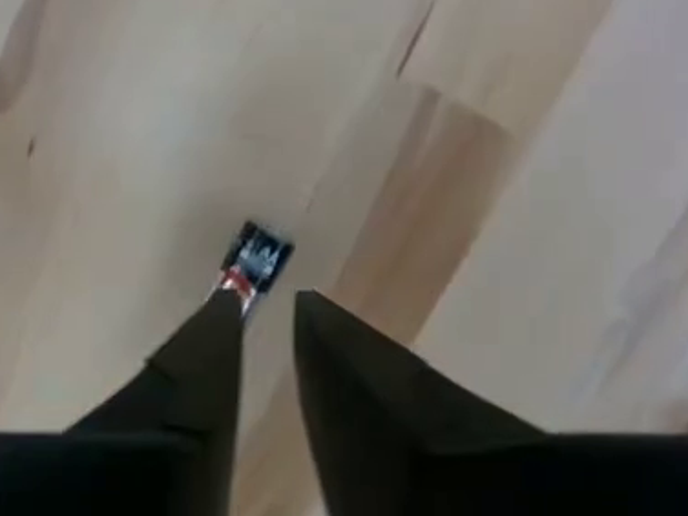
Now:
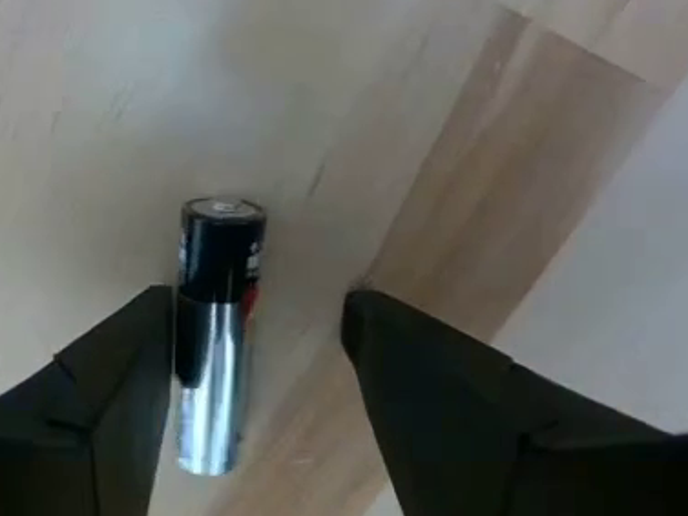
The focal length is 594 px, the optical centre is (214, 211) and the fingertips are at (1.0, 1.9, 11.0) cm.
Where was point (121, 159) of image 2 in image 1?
[174, 190]
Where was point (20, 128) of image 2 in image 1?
[109, 165]
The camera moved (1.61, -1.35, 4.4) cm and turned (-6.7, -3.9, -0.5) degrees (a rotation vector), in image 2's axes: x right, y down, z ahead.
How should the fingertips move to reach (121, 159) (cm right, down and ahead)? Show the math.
Same point in image 1: (174, 190)
Lens distortion: small
Without the rotation = (174, 190) rotated by (6.7, 3.9, 0.5) degrees = (215, 120)
Parallax in x = 215 - 121 = 94 px
Pixels from centre = 215 - 214 = 1 px
Depth = (focal length · move right - pixels from centre · move ahead) / parallax = (594 · 1.61 - 1 · 4.4) / 94 = (956.34 - 4.4) / 94 = 951.94 / 94 = 10.1 cm
Right of the camera = (x - centre x) · depth / focal length = (121 - 214) · 10.1 / 594 = -1.6 cm
Down from the camera = (y - centre y) · depth / focal length = (159 - 211) · 10.1 / 594 = -0.9 cm
From the fingertips = (right, down, depth) - fingertips = (-1.6, -0.9, 10.1) - (1.0, 1.9, 11.0) = (-2.6, -2.8, -0.9) cm
Would the fingertips close on that exact spot? no
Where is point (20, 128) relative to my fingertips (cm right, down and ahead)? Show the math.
Same point in image 1: (109, 165)
Lens distortion: small
Without the rotation = (109, 165) rotated by (6.7, 3.9, 0.5) degrees = (150, 94)
Parallax in x = 150 - 20 = 130 px
Pixels from centre = 150 - 214 = -64 px
Depth = (focal length · move right - pixels from centre · move ahead) / parallax = (594 · 1.61 - (-64) · 4.4) / 130 = (956.34 - (-281.6)) / 130 = 1237.94 / 130 = 9.5 cm
Right of the camera = (x - centre x) · depth / focal length = (20 - 214) · 9.5 / 594 = -3.1 cm
Down from the camera = (y - centre y) · depth / focal length = (128 - 211) · 9.5 / 594 = -1.3 cm
From the fingertips = (right, down, depth) - fingertips = (-3.1, -1.3, 9.5) - (1.0, 1.9, 11.0) = (-4.1, -3.2, -1.5) cm
Would the fingertips close on that exact spot? no
